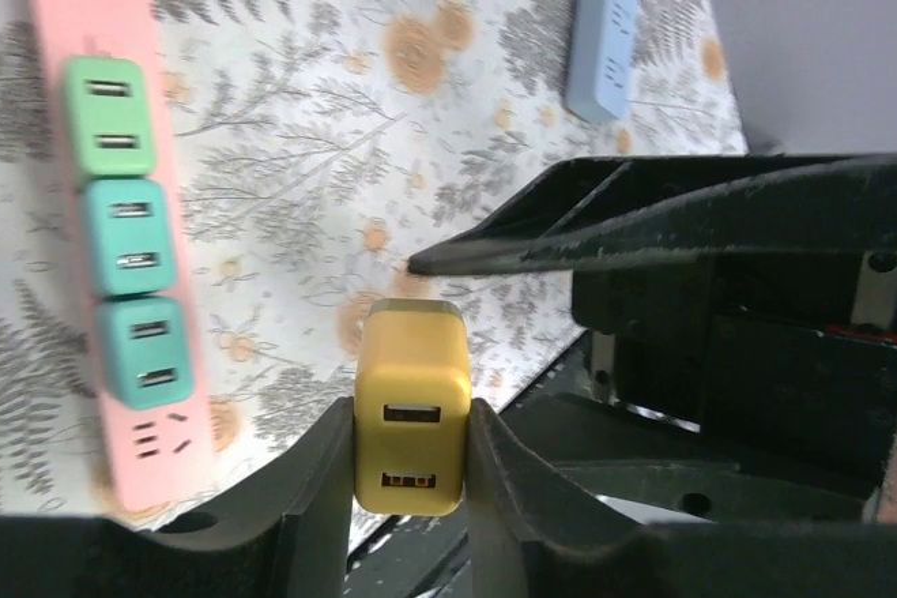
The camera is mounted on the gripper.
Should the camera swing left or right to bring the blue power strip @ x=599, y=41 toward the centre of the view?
Right.

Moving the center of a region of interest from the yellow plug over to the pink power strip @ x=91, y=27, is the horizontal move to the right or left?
Left.

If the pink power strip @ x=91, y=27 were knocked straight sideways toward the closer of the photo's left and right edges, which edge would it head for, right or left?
Left.

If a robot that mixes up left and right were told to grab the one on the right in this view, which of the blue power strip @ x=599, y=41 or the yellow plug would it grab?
The yellow plug.

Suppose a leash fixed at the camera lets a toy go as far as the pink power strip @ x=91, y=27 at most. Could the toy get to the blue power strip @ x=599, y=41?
No.

